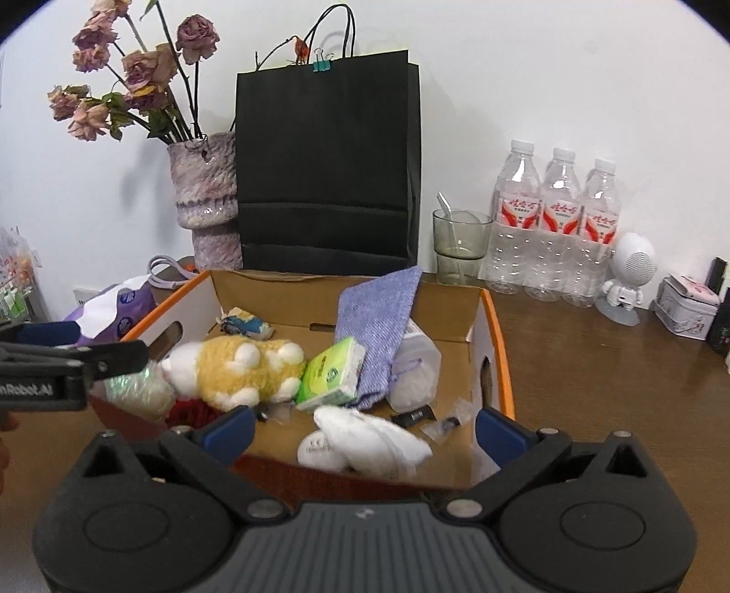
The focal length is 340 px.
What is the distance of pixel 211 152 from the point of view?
418 millimetres

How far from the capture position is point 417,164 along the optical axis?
402 mm

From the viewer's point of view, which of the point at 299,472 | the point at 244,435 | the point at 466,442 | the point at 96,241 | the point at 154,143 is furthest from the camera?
the point at 96,241

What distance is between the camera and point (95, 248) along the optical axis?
30.05 inches

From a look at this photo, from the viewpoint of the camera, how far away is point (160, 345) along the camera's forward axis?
306 mm

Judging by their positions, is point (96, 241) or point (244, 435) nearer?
point (244, 435)

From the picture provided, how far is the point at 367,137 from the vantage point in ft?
1.165

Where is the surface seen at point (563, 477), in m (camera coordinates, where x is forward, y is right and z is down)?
(0.074, 0.053, 0.040)

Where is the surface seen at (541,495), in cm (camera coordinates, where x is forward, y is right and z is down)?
(5.5, 3.5, 3.3)

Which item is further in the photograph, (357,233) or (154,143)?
(154,143)

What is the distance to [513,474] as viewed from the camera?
66 millimetres

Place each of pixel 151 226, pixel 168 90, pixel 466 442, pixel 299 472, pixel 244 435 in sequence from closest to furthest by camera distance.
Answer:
pixel 244 435
pixel 299 472
pixel 466 442
pixel 168 90
pixel 151 226

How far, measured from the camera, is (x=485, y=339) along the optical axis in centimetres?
28.9

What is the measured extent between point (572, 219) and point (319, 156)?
1.134 ft

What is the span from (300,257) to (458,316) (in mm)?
240

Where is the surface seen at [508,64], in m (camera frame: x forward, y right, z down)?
(0.333, 0.197, -0.367)

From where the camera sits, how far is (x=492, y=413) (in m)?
0.120

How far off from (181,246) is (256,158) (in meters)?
0.372

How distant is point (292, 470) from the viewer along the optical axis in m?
0.169

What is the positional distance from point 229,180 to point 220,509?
51.8 centimetres

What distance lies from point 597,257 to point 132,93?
680 millimetres

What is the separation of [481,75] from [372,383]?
1.436ft

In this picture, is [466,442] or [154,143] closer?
[466,442]
